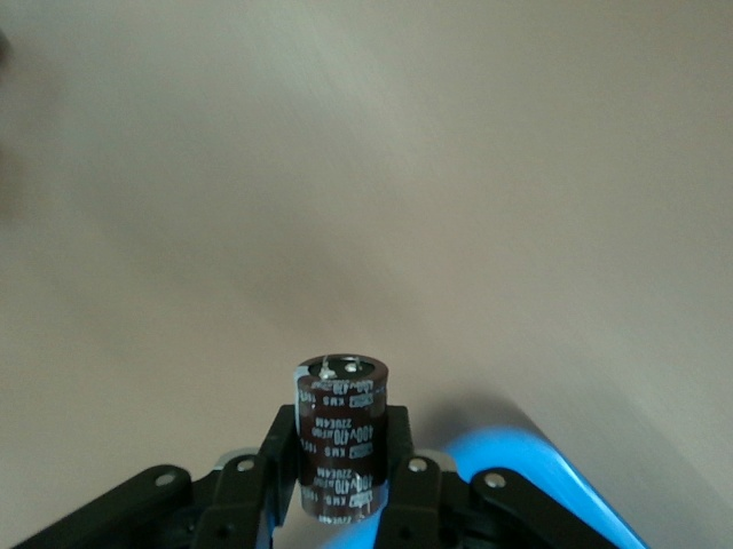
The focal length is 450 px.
the spot at column 182, row 156/the dark brown capacitor at column 340, row 435 farther from lens: The spot at column 182, row 156
measured depth of the spot at column 403, row 332: 250mm
the spot at column 603, row 280 distance from viewpoint: 230mm
farther one between the spot at column 156, row 241 and the spot at column 466, row 36: The spot at column 156, row 241
closer one (the spot at column 357, row 58, the spot at column 44, row 384): The spot at column 357, row 58
distance the dark brown capacitor at column 340, row 435 to the spot at column 466, row 36: 214mm
